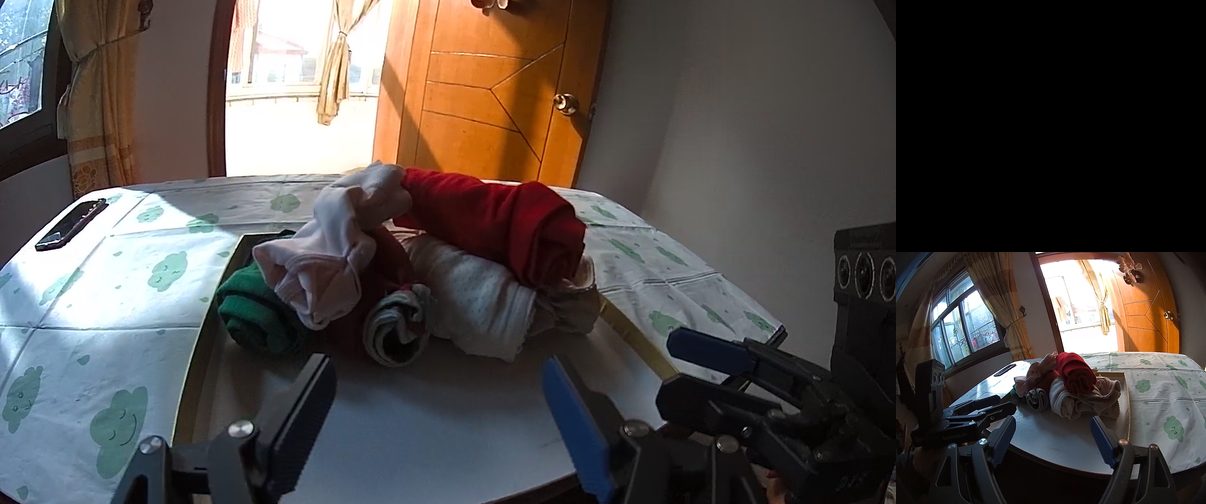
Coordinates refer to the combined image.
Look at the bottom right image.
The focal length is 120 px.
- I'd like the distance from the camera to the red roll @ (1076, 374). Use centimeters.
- 17.0 cm
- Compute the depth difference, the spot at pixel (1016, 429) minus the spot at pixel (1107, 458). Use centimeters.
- 16.6 cm
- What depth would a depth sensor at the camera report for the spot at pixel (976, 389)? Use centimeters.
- 54.9 cm
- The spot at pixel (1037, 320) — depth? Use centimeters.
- 108.8 cm
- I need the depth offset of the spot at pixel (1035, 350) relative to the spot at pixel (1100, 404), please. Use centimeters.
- 105.4 cm
